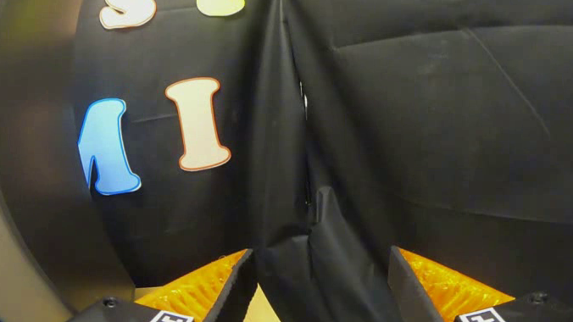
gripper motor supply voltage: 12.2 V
Q: Now find how far the surface at (421, 202) is from the surface at (129, 224). Reply in plain English.
A: Straight line: 75.5 centimetres.
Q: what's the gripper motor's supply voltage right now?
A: the gripper motor supply is reading 12.2 V.
Q: So is the black cloth wall located at (498, 108) further from the camera than 20 centimetres, would you say?
A: Yes.
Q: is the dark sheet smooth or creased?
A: creased and wrinkled
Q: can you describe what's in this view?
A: a creased black sheet hangs across most of the view, with a few colourful cutouts shaped like numbers or letters on the left side. one is blue, one is a pale peach colour, and two more are cut off at the top edge. the gripper's two orange-yellow fingers show at the bottom, with parts of black and white markers next to them.
Q: Calculate the distance from the black cloth wall located at (498, 108) to the surface at (165, 18). Reply in plain English.
A: It's about 84.4 centimetres.
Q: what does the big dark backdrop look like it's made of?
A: it looks like a thin black fabric or a similar soft sheet.
